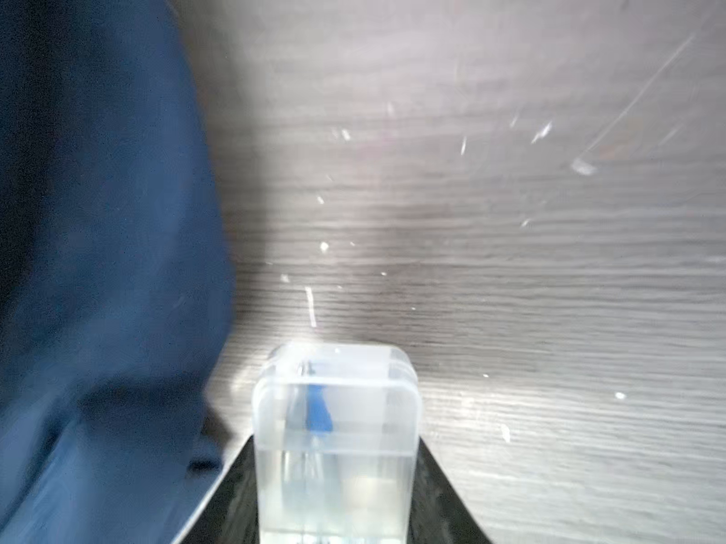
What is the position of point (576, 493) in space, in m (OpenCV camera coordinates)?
(0.085, 0.083, 0.129)

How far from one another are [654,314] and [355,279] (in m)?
0.107

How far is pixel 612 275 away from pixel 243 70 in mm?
155

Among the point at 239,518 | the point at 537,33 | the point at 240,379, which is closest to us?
the point at 239,518

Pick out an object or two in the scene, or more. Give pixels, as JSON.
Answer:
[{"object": "clear case", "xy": [337, 424]}, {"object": "bag", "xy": [58, 282]}]

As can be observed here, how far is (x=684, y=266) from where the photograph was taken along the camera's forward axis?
113 millimetres

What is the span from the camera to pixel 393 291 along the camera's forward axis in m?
0.125

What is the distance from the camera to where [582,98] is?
4.29 inches

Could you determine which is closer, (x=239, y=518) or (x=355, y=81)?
(x=239, y=518)

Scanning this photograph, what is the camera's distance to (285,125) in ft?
0.391

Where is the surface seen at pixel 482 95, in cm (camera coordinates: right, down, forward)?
(4.1, -5.8, 11.2)

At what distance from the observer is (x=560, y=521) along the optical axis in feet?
0.433

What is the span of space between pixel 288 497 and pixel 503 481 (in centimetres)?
10.3

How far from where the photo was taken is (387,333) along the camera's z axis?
128 millimetres

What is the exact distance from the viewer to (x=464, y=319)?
124mm

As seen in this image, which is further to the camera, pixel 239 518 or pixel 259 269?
pixel 259 269

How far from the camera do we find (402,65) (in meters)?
0.113

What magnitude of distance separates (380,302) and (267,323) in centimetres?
5.1
